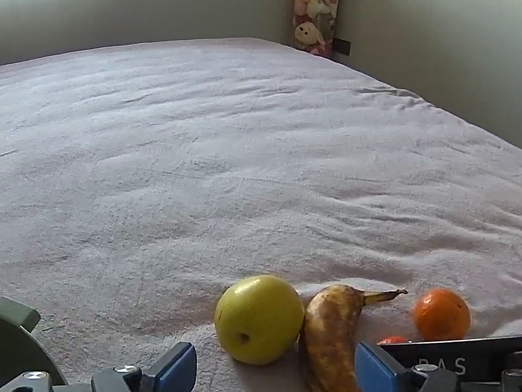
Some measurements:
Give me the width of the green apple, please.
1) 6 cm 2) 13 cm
1)
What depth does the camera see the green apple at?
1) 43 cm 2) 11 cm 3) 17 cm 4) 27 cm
4)
